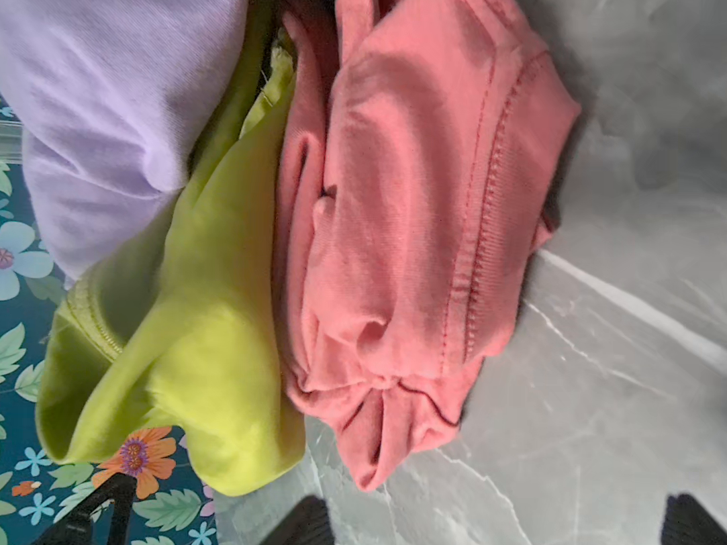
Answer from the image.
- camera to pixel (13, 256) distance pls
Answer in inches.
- about 27.1 inches
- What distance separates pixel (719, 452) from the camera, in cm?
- about 9.5 centimeters
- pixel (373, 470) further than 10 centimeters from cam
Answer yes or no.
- yes
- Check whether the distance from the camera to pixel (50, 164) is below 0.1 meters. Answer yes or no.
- no
